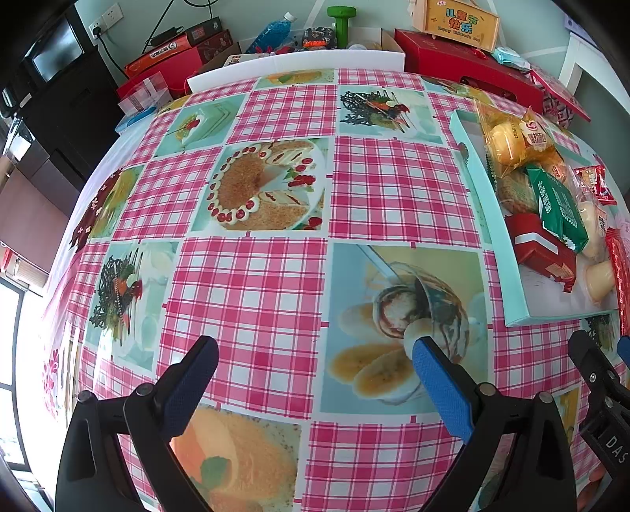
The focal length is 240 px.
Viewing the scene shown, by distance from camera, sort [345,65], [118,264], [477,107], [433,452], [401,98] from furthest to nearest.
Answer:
[345,65] → [401,98] → [118,264] → [477,107] → [433,452]

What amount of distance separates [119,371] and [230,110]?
1.092 ft

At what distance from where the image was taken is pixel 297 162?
0.678 ft

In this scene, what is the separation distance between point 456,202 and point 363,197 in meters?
0.082

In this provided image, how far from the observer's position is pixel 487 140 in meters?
0.143

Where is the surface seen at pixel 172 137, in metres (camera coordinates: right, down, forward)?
(-0.199, -0.188, 0.259)

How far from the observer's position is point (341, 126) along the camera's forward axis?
223 mm

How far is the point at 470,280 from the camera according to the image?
14.8cm

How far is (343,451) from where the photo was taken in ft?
0.381

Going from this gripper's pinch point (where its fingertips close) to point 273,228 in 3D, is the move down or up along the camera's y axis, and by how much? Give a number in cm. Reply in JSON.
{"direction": "up", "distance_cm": 6.7}

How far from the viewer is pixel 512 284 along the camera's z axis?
12.2 centimetres

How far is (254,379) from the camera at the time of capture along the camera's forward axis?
0.459 feet

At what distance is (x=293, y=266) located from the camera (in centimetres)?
16.7

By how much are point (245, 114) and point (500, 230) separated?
12.03 inches

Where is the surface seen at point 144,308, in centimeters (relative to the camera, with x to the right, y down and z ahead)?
(-14.4, 3.2, 16.8)

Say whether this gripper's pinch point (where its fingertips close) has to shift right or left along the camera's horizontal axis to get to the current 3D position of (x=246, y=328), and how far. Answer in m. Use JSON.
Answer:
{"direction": "left", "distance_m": 0.044}

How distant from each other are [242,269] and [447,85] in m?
0.381

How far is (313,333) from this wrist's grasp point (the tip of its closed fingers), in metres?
0.018

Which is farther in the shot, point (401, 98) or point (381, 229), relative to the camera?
point (401, 98)

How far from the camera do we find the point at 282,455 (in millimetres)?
118

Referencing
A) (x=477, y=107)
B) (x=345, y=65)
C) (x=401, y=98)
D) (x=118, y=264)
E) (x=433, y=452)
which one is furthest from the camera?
(x=345, y=65)

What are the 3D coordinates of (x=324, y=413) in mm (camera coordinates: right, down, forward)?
(6, 86, 128)

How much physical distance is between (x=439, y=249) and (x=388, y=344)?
0.079 meters

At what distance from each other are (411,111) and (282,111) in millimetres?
158

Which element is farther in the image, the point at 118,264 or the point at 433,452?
the point at 118,264

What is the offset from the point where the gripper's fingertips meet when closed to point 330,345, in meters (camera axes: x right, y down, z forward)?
(0.010, 0.011, 0.013)

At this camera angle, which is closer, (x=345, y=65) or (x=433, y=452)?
(x=433, y=452)
